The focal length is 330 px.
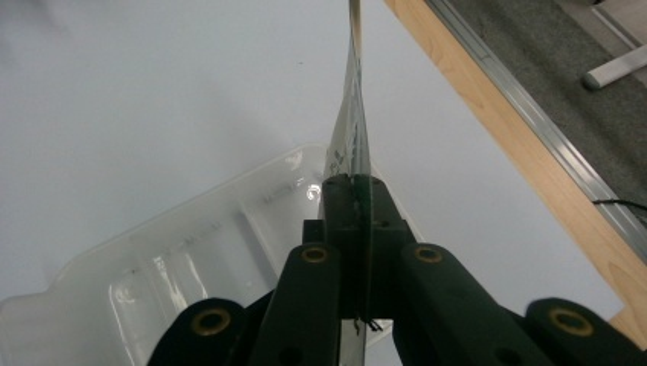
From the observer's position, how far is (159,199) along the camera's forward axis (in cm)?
30.1

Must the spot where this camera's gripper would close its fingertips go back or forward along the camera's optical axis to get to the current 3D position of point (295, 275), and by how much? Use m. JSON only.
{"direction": "back", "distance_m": 0.045}

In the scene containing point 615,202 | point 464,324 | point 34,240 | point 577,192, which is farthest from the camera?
point 615,202

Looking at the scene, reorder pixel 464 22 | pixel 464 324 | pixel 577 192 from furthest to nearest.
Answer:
pixel 464 22
pixel 577 192
pixel 464 324

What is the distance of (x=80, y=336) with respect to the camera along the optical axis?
10.33 inches

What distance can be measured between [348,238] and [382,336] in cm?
22.6

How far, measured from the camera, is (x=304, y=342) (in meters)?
0.049

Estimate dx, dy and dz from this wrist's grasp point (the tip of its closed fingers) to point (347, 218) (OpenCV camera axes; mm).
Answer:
(-2, 3, -24)

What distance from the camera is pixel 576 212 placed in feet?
1.081

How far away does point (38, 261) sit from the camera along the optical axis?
0.280 meters

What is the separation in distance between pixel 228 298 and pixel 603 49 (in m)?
1.553

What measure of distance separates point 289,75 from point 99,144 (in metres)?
0.197

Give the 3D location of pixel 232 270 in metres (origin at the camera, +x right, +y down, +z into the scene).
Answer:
(-0.077, 0.076, 0.284)

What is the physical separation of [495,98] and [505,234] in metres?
0.158

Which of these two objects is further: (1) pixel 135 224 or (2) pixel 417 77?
(2) pixel 417 77

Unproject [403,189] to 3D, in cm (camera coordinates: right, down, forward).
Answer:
(7.7, 0.7, 31.5)

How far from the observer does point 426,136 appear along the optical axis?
334mm

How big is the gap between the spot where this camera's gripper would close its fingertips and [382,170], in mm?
215

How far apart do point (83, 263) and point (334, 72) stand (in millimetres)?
296

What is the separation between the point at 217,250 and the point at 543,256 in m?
0.295

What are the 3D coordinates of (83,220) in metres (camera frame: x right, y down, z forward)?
(-0.213, 0.034, 0.293)

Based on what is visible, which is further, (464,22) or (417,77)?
(464,22)

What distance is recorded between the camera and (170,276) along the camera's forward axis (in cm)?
28.0

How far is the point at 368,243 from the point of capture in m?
0.079

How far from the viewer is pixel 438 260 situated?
2.81 inches

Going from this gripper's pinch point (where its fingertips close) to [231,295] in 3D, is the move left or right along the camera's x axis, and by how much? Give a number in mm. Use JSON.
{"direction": "left", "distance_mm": 86}

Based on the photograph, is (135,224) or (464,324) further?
(135,224)
